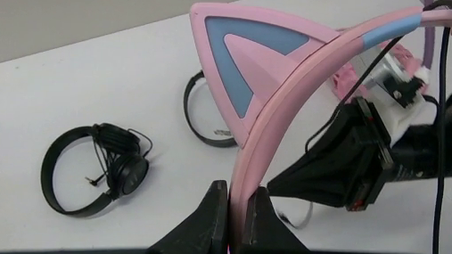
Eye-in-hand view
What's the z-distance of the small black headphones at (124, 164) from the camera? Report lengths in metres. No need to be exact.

0.52 metres.

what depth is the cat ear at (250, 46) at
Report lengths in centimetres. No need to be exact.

12 centimetres.

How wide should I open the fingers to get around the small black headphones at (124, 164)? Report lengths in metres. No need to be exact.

0.17 metres.

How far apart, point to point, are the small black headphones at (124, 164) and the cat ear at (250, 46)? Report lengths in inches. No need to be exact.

18 inches.

